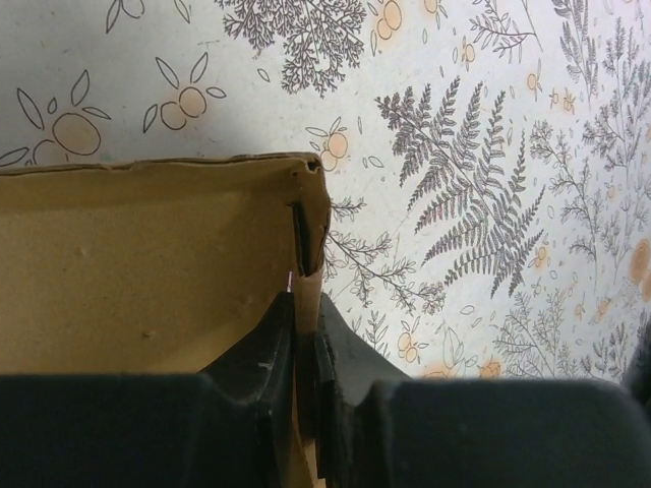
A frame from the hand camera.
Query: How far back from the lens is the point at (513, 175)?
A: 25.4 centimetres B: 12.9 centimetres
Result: A
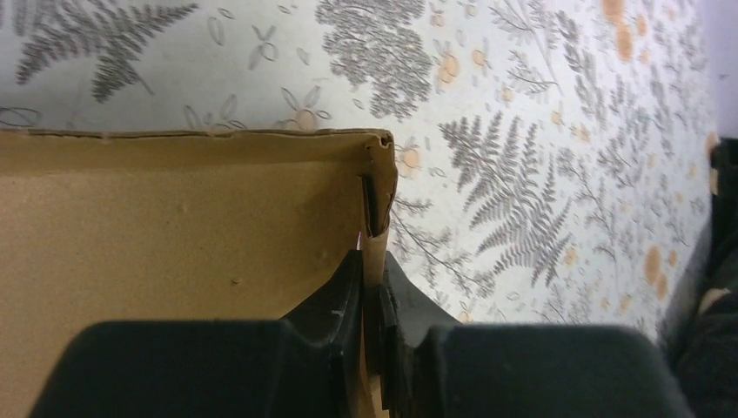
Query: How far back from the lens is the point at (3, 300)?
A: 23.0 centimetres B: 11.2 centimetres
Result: B
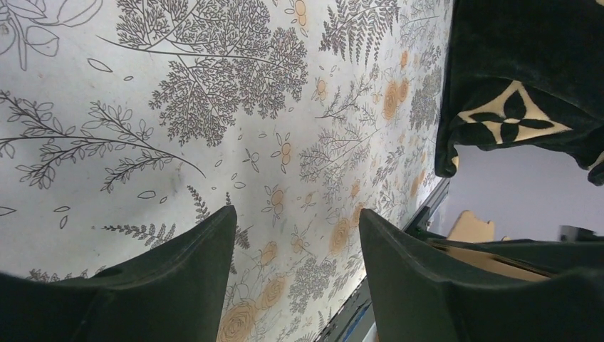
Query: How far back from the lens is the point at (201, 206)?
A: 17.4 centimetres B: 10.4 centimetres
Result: A
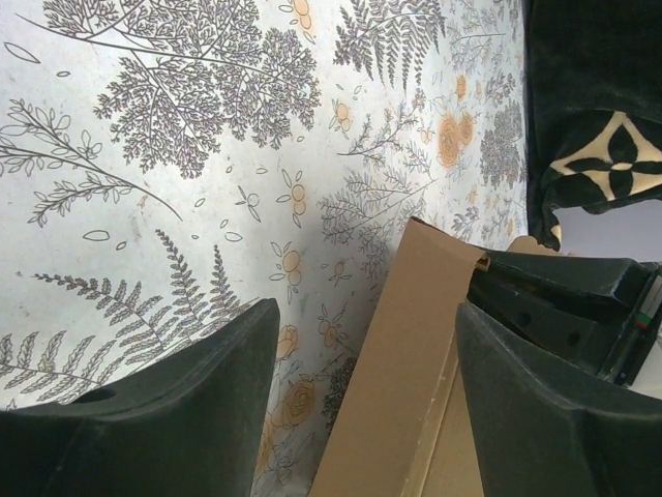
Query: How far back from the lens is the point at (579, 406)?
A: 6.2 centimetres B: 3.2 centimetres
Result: A
